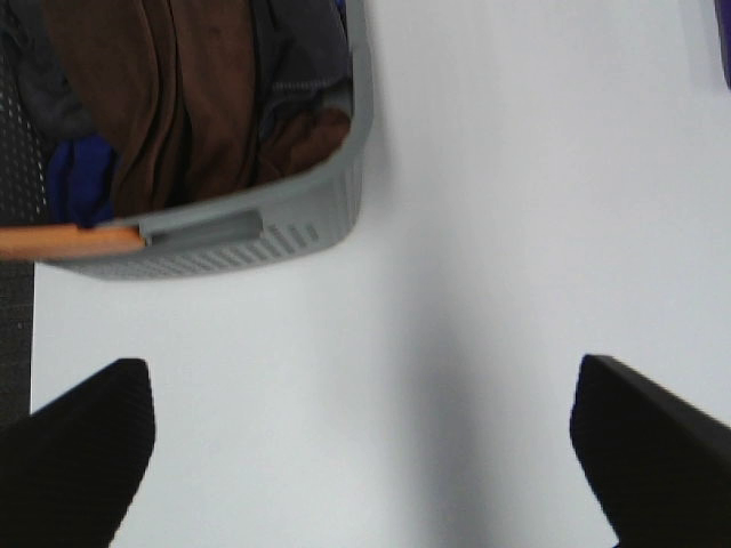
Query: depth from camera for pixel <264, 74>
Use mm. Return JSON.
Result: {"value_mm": 380}
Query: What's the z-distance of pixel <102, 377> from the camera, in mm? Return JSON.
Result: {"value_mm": 104}
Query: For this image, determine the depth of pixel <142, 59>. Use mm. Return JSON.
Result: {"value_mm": 364}
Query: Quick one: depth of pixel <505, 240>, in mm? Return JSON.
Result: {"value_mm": 449}
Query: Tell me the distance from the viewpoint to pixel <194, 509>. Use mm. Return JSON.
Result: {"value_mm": 412}
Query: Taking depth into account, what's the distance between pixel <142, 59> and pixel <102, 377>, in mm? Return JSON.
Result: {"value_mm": 312}
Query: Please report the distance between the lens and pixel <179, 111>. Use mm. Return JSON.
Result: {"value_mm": 365}
